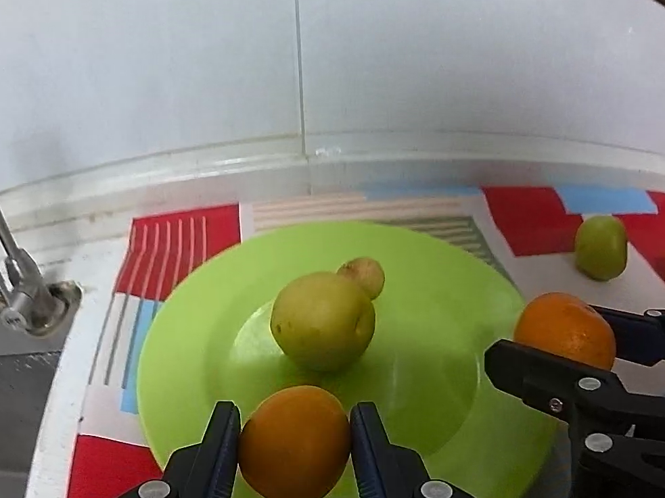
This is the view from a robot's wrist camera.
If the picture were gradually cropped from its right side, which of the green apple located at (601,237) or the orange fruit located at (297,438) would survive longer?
the orange fruit
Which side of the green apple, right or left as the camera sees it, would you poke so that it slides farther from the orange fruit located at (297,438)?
left
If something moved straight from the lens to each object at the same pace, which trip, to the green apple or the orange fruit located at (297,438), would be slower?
the green apple
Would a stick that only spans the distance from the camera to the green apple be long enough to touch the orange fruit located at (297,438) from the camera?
yes
